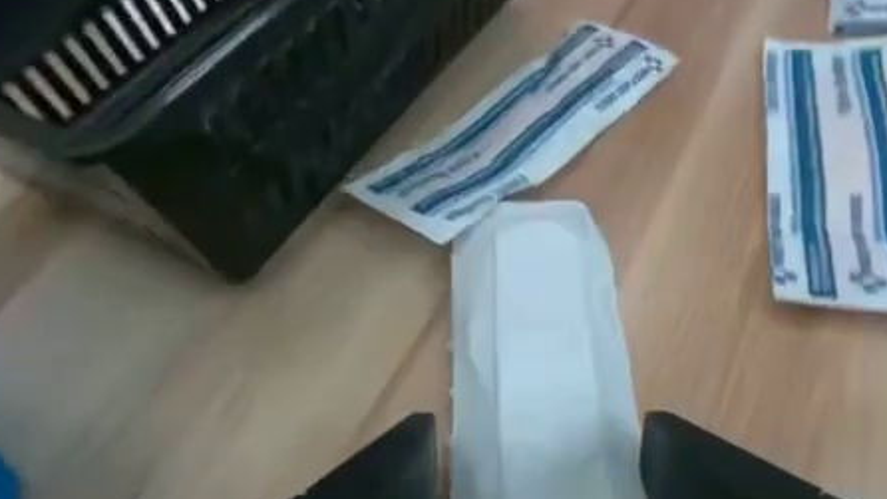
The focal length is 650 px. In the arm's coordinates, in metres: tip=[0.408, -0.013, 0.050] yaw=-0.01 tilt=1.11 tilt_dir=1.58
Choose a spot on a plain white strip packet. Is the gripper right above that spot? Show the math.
Plain white strip packet: at (539, 428)
Going straight down, the gripper lands at: (544, 467)
Error right in the picture ≈ 0.000 m
Error up in the picture ≈ 0.007 m
Picture right, in the arm's axes = (cos(yaw), sin(yaw)) = (cos(-0.01), sin(-0.01)) = (1.000, -0.010)
Picture up, in the arm's axes = (-sin(yaw), cos(yaw)) = (0.010, 1.000)
Move = error right · picture right + error up · picture up = 0.000 · (1.000, -0.010) + 0.007 · (0.010, 1.000) = (0.000, 0.007) m
New position = tip + move = (0.408, -0.013) + (0.000, 0.007) = (0.408, -0.006) m
Distance to move = √(0.000² + 0.007²) = 0.007 m
Lined up (within 0.02 m)? 0.007 < 0.02, so yes
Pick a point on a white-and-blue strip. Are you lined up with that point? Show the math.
White-and-blue strip: at (522, 118)
Going straight down, the gripper lands at: (544, 467)
Error right in the picture ≈ 0.000 m
Error up in the picture ≈ 0.094 m
Picture right, in the arm's axes = (cos(yaw), sin(yaw)) = (cos(-0.01), sin(-0.01)) = (1.000, -0.010)
Picture up, in the arm's axes = (-sin(yaw), cos(yaw)) = (0.010, 1.000)
Move = error right · picture right + error up · picture up = 0.000 · (1.000, -0.010) + 0.094 · (0.010, 1.000) = (0.001, 0.094) m
New position = tip + move = (0.408, -0.013) + (0.001, 0.094) = (0.409, 0.081) m
Distance to move = √(0.001² + 0.094²) = 0.094 m
Lined up (within 0.02 m)? 0.094 ≥ 0.02, so no
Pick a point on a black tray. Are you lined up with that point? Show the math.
Black tray: at (275, 90)
Going straight down, the gripper lands at: (544, 467)
Error right in the picture ≈ -0.050 m
Error up in the picture ≈ 0.060 m
Picture right, in the arm's axes = (cos(yaw), sin(yaw)) = (cos(-0.01), sin(-0.01)) = (1.000, -0.010)
Picture up, in the arm's axes = (-sin(yaw), cos(yaw)) = (0.010, 1.000)
Move = error right · picture right + error up · picture up = -0.050 · (1.000, -0.010) + 0.060 · (0.010, 1.000) = (-0.049, 0.060) m
New position = tip + move = (0.408, -0.013) + (-0.049, 0.060) = (0.359, 0.047) m
Distance to move = √((-0.049)² + 0.060²) = 0.077 m
Lined up (within 0.02 m)? 0.077 ≥ 0.02, so no
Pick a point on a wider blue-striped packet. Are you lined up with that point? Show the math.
Wider blue-striped packet: at (870, 169)
Going straight down, the gripper lands at: (544, 467)
Error right in the picture ≈ 0.076 m
Error up in the picture ≈ 0.063 m
Picture right, in the arm's axes = (cos(yaw), sin(yaw)) = (cos(-0.01), sin(-0.01)) = (1.000, -0.010)
Picture up, in the arm's axes = (-sin(yaw), cos(yaw)) = (0.010, 1.000)
Move = error right · picture right + error up · picture up = 0.076 · (1.000, -0.010) + 0.063 · (0.010, 1.000) = (0.077, 0.062) m
New position = tip + move = (0.408, -0.013) + (0.077, 0.062) = (0.485, 0.049) m
Distance to move = √(0.077² + 0.062²) = 0.099 m
Lined up (within 0.02 m)? 0.099 ≥ 0.02, so no
